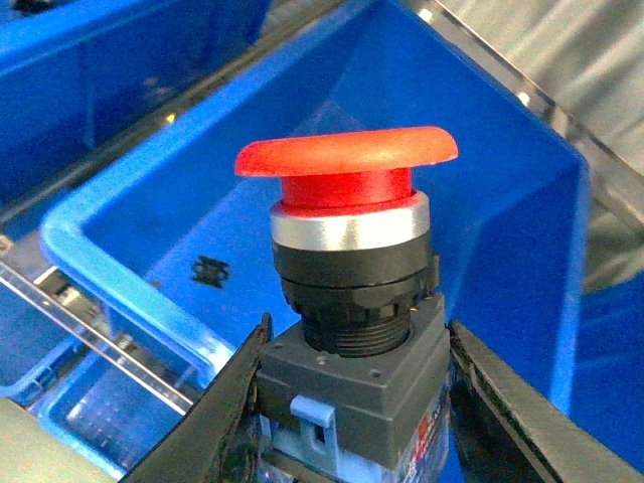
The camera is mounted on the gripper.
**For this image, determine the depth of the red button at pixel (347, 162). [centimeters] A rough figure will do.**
6 cm

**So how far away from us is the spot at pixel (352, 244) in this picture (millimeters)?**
69 mm

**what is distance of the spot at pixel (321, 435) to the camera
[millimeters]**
77 mm

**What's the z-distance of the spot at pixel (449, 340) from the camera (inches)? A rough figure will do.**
3 in

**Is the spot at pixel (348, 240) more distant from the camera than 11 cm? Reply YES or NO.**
NO

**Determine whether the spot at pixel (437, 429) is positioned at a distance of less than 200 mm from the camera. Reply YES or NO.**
YES

